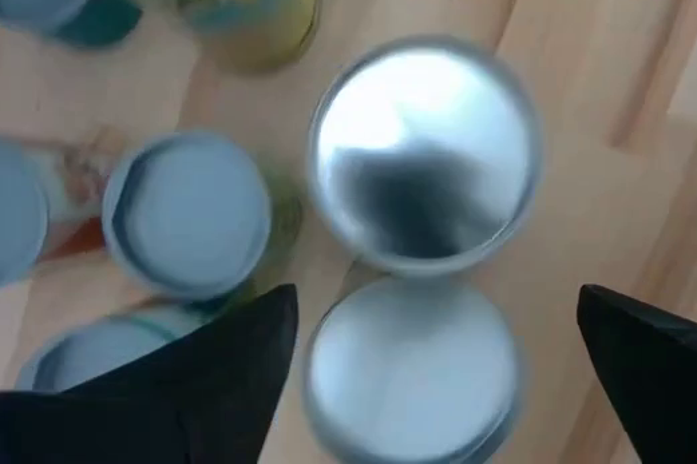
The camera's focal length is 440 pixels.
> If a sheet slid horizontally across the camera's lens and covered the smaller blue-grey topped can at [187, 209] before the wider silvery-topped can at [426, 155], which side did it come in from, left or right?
left
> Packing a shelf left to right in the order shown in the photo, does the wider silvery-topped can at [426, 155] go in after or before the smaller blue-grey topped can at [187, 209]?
after
